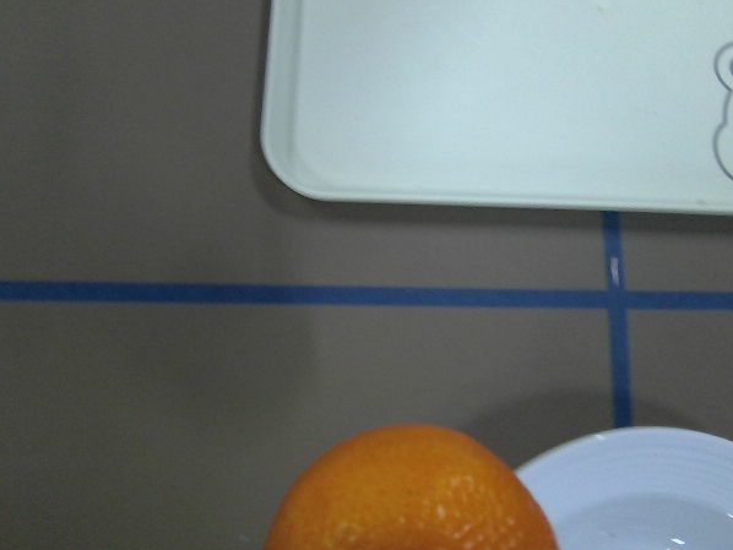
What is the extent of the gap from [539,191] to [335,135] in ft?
0.369

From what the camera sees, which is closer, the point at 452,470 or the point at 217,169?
the point at 452,470

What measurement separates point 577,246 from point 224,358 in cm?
19.0

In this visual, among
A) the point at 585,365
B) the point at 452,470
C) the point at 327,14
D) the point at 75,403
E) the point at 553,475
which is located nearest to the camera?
the point at 452,470

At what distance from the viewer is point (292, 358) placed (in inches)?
10.93

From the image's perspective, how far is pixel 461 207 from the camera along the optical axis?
0.983 feet

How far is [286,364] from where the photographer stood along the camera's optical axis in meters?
0.277

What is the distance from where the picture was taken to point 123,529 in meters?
0.256

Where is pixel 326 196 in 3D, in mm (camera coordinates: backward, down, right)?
(-283, -39, -20)

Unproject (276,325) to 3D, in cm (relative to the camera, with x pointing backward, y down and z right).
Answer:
(-28.0, 2.5, -4.4)

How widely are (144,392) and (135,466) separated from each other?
0.033m

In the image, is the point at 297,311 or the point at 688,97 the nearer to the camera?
the point at 297,311

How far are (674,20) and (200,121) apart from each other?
28.0 cm

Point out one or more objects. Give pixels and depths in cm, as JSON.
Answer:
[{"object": "orange", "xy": [412, 497], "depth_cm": 15.5}, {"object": "tray", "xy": [509, 86], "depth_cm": 31.5}, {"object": "plate", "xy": [656, 502], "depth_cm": 24.8}]

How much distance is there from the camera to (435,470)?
15.9 cm

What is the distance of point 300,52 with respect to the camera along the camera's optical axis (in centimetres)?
30.7

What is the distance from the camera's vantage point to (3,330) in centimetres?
26.8

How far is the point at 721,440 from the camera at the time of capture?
0.249 meters
